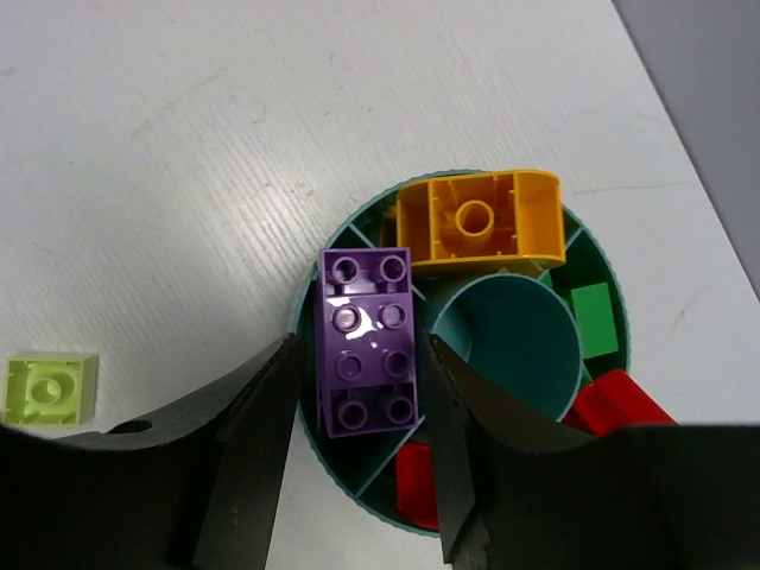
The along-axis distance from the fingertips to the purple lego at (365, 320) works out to 1 centimeter.
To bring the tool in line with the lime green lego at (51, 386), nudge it left.
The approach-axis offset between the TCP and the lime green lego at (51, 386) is 2 centimeters.
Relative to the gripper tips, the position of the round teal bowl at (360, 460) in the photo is lower.
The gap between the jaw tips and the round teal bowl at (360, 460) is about 6 centimeters.
